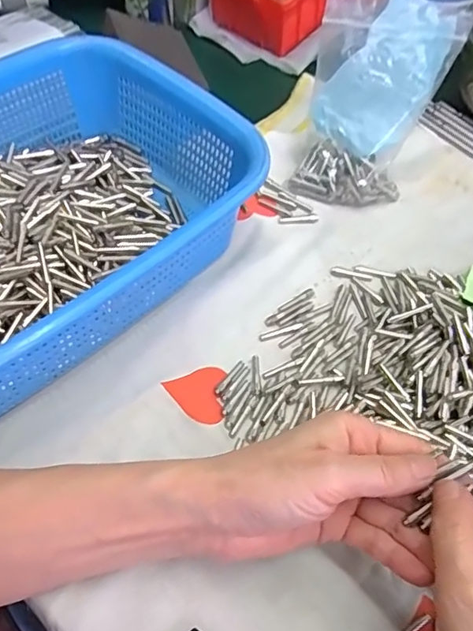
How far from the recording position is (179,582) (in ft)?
0.807

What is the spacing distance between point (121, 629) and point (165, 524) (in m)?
0.066

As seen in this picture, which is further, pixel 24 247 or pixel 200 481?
pixel 24 247

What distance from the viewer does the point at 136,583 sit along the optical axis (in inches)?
9.61

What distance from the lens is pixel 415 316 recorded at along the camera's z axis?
0.352 m

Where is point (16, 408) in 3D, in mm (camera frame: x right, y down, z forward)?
(-130, 56, 300)

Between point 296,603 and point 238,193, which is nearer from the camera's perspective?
point 296,603

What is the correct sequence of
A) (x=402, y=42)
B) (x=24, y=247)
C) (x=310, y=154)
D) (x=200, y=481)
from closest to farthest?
(x=200, y=481) < (x=24, y=247) < (x=402, y=42) < (x=310, y=154)

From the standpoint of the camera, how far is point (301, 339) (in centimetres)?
34.7

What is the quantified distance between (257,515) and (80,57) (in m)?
0.357

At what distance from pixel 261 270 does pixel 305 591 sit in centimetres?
21.7

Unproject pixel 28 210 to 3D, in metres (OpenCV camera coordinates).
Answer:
(-0.141, -0.067, 0.367)

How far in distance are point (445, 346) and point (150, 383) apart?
0.606ft

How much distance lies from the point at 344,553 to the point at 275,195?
276 millimetres

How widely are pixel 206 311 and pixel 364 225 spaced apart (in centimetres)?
14.8

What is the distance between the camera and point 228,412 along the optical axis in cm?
30.9

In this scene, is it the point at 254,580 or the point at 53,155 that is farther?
the point at 53,155

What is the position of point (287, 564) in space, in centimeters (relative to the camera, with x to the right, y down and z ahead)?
(2.7, 13.2, 25.7)

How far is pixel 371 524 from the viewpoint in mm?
235

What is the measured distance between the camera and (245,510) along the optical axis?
0.684ft

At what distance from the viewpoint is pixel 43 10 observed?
555mm

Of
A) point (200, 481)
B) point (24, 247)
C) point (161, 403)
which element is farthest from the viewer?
point (24, 247)

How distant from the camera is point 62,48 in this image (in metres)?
0.409
